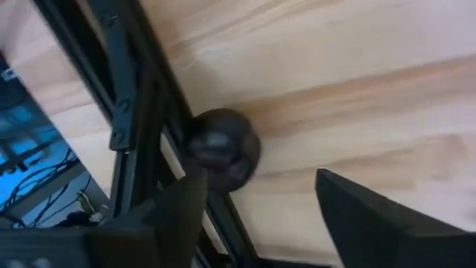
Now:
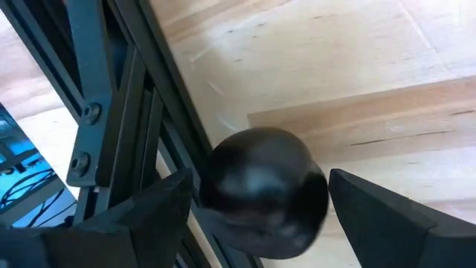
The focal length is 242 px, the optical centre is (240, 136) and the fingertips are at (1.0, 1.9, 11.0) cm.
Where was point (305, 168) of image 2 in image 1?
[247, 134]
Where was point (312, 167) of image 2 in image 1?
[252, 134]
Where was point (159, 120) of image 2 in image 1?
[163, 110]
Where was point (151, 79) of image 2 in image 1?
[158, 83]
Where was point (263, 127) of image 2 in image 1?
[222, 109]
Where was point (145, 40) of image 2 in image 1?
[152, 59]
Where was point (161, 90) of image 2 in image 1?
[163, 90]
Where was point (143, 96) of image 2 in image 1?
[153, 94]
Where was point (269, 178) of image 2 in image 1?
[222, 138]
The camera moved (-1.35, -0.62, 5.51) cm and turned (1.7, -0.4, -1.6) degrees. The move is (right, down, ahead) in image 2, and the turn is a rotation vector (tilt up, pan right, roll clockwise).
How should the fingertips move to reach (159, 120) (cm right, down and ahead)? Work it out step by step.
Same point in image 1: (163, 110)
Lens distortion: small
Without the rotation = (163, 110) rotated by (-1.7, 0.4, 1.6) degrees = (166, 115)
Parallax in x = 166 − 159 = 7 px, too small to triangulate
Depth ≈ 11.1 cm
Right of the camera = (x − centre x) × depth ÷ focal length = (159 − 240) × 11.1 ÷ 242 = -3.7 cm
Down from the camera = (y − centre y) × depth ÷ focal length = (120 − 136) × 11.1 ÷ 242 = -0.7 cm
Offset = (right, down, depth) − fingertips = (-3.7, -0.7, 11.1) − (1.0, 1.9, 11.0) = (-4.7, -2.6, 0.1) cm
Between the fingers? no
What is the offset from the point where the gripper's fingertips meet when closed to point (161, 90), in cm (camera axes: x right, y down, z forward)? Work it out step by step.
Same point in image 1: (163, 90)
Lens distortion: small
Without the rotation = (163, 90) rotated by (-1.7, 0.4, 1.6) degrees = (166, 95)
Parallax in x = 166 − 161 = 5 px, too small to triangulate
Depth ≈ 11.3 cm
Right of the camera = (x − centre x) × depth ÷ focal length = (161 − 240) × 11.3 ÷ 242 = -3.7 cm
Down from the camera = (y − centre y) × depth ÷ focal length = (90 − 136) × 11.3 ÷ 242 = -2.1 cm
Offset = (right, down, depth) − fingertips = (-3.7, -2.1, 11.3) − (1.0, 1.9, 11.0) = (-4.7, -4.0, 0.3) cm
Between the fingers? no
